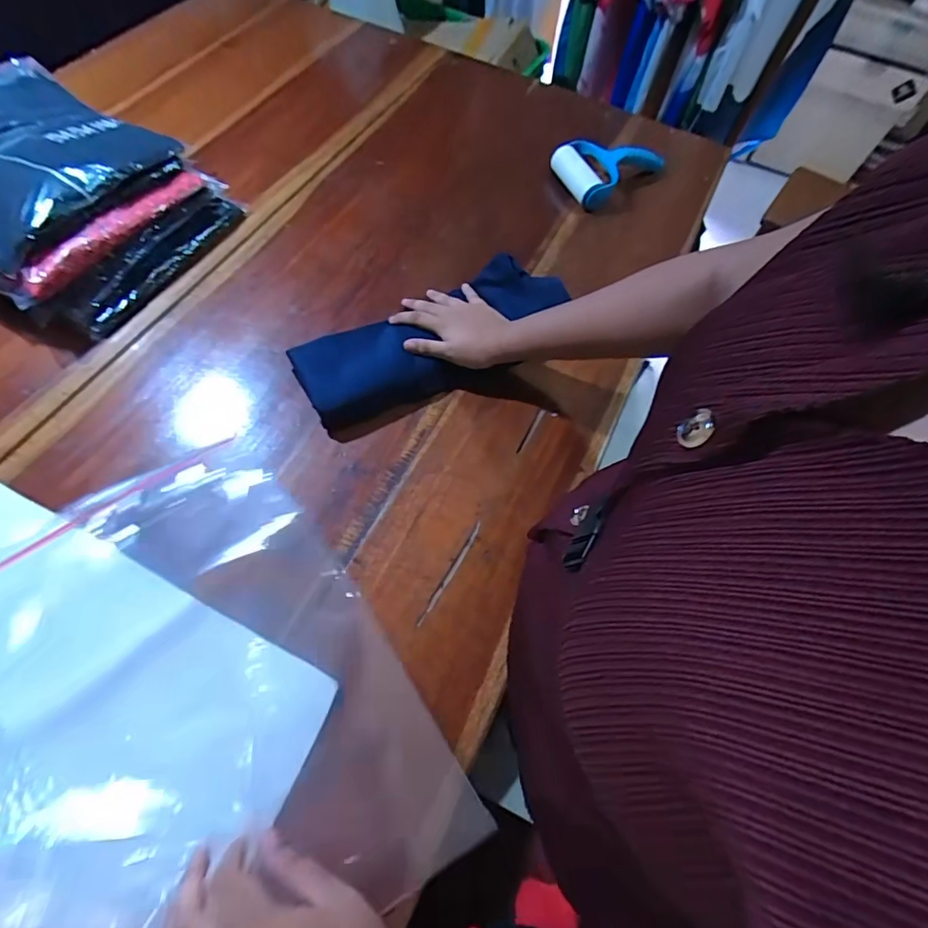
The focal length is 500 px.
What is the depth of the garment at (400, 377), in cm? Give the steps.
Edge pixels: (307, 399), (562, 283)
Actual size: about 34.8 cm
Apparent size = sqrt((562 - 307)^2 + (399 - 283)^2) = 280 px
Depth = focal length * actual size / apparent size = 500 * 34.8 / 280 = 62.1 cm
